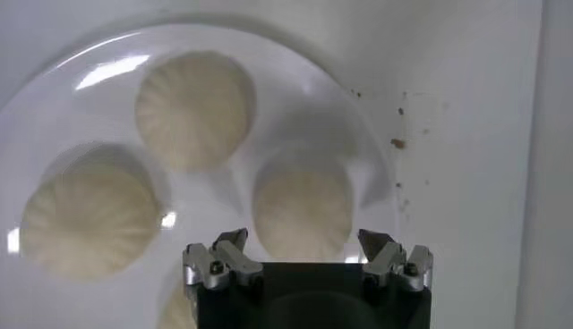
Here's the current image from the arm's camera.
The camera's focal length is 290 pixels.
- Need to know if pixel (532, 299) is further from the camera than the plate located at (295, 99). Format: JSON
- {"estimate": true}
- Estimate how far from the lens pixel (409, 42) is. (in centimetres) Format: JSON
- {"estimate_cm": 26.9}
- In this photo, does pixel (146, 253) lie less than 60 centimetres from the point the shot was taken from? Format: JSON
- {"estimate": true}
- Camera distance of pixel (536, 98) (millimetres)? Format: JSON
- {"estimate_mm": 295}
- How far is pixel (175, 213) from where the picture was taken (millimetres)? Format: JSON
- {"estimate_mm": 237}
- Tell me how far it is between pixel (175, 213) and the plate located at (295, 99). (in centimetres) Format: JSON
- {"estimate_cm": 13.4}
